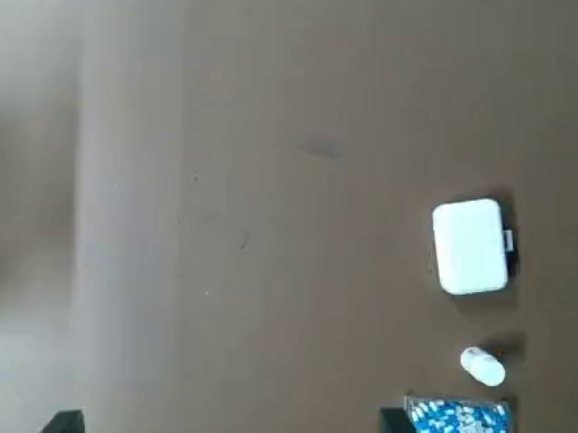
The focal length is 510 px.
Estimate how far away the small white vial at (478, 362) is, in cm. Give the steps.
Actual span ≈ 5.6 cm
Opposite edges: (465, 349), (500, 384)
Span in the image = √((500 - 465)² + (384 - 349)²) = 49 px
Depth = focal length · actual span / span in the image = 510 · 5.6 / 49 = 58.3 cm
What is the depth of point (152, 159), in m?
0.623
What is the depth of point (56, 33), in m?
0.619
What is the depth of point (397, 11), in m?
0.614
